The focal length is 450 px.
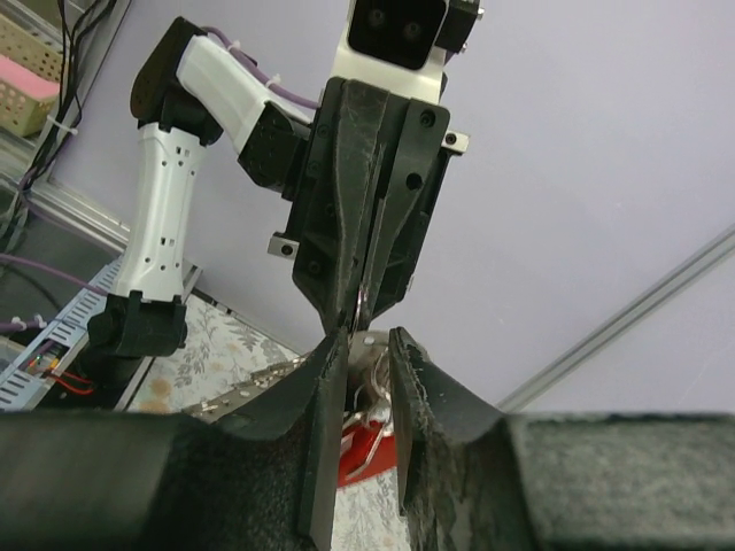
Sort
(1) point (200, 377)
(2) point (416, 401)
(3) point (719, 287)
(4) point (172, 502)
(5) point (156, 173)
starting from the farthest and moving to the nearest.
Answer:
(3) point (719, 287)
(1) point (200, 377)
(5) point (156, 173)
(2) point (416, 401)
(4) point (172, 502)

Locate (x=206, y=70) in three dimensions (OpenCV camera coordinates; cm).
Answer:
(-15.9, -20.3, 42.9)

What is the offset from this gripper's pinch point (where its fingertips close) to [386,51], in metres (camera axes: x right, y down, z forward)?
(0.008, -0.132, 0.072)

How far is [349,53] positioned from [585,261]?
2.487ft

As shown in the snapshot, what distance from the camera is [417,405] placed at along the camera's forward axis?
0.279 feet

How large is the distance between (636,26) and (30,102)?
3.107 ft

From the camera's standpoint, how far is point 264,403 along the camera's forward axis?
0.279 ft

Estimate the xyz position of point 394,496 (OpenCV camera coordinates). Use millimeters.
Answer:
(39, 367, 760)

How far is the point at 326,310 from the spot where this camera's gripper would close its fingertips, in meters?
0.03

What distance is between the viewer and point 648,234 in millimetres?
824

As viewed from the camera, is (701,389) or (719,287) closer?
(701,389)

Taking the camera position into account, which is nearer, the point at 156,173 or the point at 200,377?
the point at 156,173

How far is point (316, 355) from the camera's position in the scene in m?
0.12

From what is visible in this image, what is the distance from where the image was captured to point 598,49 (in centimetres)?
66.4

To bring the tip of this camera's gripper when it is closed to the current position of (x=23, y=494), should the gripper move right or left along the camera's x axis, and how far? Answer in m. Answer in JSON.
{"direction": "left", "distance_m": 0.024}

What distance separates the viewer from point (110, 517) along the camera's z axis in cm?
3.0

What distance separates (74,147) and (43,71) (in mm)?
193

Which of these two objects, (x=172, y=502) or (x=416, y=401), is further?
(x=416, y=401)

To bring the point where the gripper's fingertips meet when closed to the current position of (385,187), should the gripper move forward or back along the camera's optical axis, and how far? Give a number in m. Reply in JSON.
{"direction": "forward", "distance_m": 0.052}

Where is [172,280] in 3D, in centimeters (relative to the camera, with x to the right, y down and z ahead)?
(-22.7, 0.0, 51.1)

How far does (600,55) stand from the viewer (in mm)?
668

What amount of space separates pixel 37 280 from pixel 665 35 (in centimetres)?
96.2

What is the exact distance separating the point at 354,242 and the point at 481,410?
0.11 metres

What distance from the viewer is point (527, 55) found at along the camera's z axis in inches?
26.24

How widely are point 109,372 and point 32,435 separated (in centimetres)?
58.5

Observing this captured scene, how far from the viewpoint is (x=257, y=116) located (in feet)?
1.18

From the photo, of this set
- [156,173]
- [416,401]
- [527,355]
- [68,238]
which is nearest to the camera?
[416,401]
